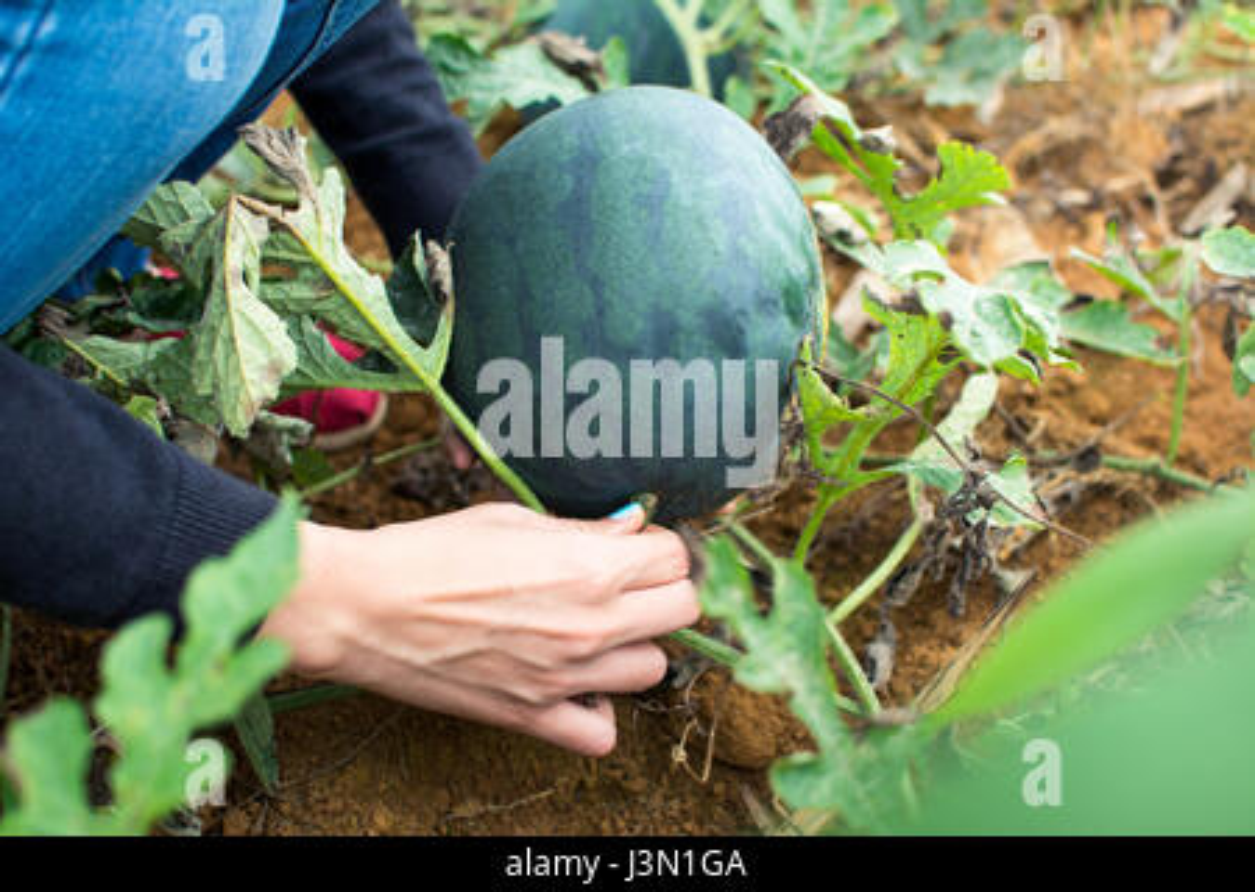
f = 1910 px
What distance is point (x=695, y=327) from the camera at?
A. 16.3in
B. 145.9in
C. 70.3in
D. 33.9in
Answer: D
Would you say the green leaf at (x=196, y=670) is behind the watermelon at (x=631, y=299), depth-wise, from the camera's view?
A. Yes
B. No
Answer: B
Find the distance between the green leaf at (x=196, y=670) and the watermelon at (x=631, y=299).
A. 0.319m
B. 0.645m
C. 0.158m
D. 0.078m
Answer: A
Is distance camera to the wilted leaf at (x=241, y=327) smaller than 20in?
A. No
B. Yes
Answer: A
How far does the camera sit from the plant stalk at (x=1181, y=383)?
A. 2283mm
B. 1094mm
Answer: B
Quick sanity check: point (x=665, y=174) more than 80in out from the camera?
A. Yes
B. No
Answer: B
